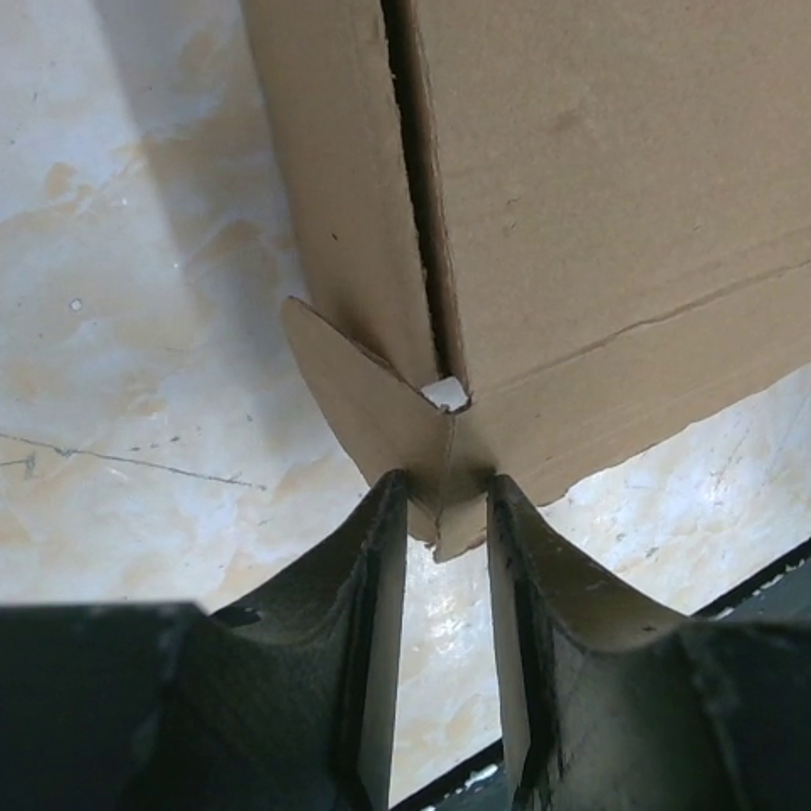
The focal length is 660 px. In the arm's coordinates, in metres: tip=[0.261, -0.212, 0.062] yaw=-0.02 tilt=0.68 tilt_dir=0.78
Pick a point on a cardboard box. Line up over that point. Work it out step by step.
Cardboard box: pixel (609, 212)
Going straight down, the gripper lands at: (455, 491)
Gap right in the picture ~ 0.027 m
Gap up in the picture ~ 0.061 m
Picture right, in the arm's axes = (cos(yaw), sin(yaw)) = (cos(-0.02), sin(-0.02)) = (1.000, -0.020)
Picture up, in the arm's axes = (-sin(yaw), cos(yaw)) = (0.020, 1.000)
Move = gap right * picture right + gap up * picture up = 0.027 * (1.000, -0.020) + 0.061 * (0.020, 1.000) = (0.028, 0.060) m
Target = tip + move = (0.261, -0.212) + (0.028, 0.060) = (0.289, -0.152) m
Length of the move = sqrt(0.028**2 + 0.060**2) = 0.066 m
Lined up before moving (within 0.02 m)? 0.066 >= 0.02, so no
